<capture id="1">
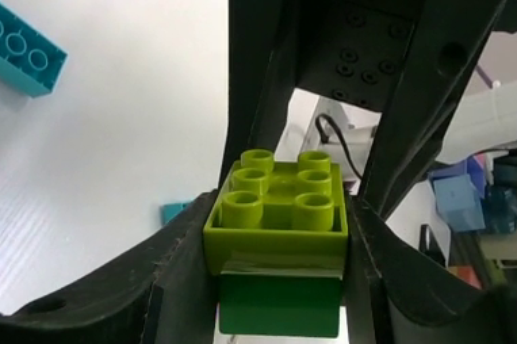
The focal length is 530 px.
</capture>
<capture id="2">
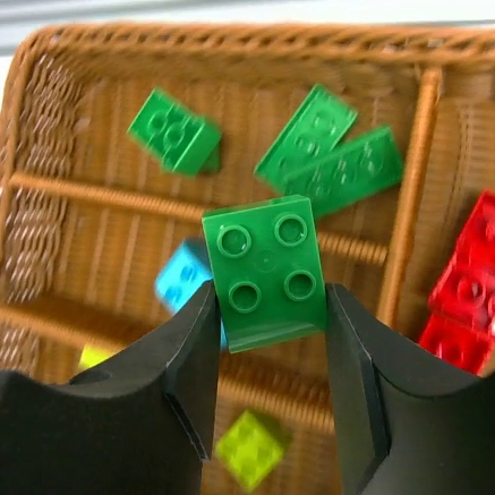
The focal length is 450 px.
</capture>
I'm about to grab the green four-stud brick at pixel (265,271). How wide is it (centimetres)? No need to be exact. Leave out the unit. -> 3
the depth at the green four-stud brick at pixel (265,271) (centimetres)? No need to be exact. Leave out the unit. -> 14
